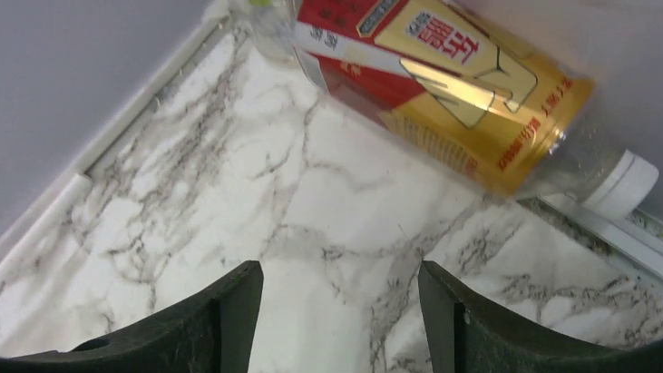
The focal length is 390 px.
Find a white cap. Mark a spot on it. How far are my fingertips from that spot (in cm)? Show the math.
Where the fingertips would meet: at (337, 269), depth: about 14.9 cm
White cap: at (623, 190), depth: about 16.5 cm
Forward = object depth - fingertip depth = 16.5 - 14.9 = 1.6 cm
Right of the fingertips: about 12.1 cm
Down from the fingertips: about -3.1 cm
Distance = sqrt(forward^2 + right^2 + down^2) = sqrt(1.6^2 + 12.1^2 + (-3.1)^2) = 12.6 cm
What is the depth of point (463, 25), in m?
0.176
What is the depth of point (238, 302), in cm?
11.9
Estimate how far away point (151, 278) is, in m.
0.249
